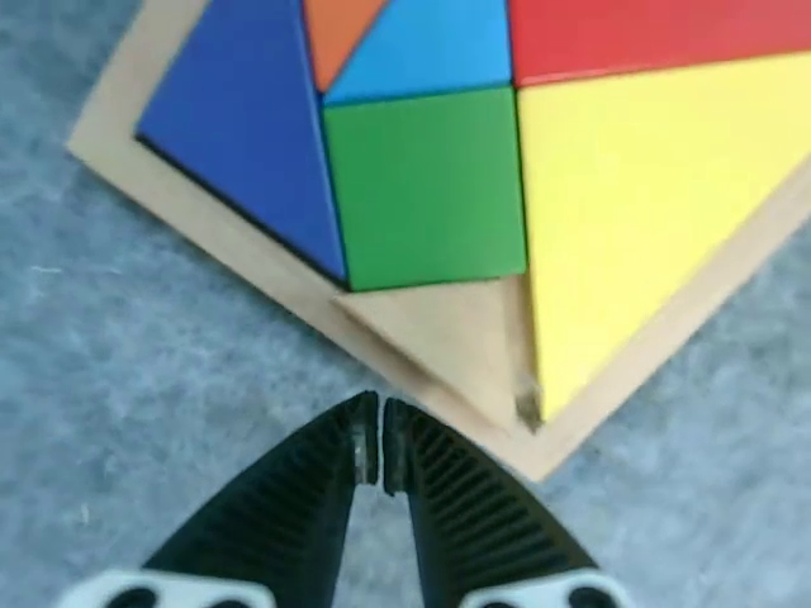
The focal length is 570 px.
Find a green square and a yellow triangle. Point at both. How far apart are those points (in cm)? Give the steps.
Green square: at (426, 167), depth ≈ 10.7 cm
Yellow triangle: at (649, 165), depth ≈ 10.7 cm
Difference across the image ≈ 4.2 cm
Depth difference = 10.7 - 10.7 = 0.0 cm
Distance = √(difference across the image² + depth difference²) = √(4.2² + 0.0²) = 4.2 cm
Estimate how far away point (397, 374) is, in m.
0.123
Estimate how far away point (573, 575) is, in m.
0.077
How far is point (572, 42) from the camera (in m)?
0.100
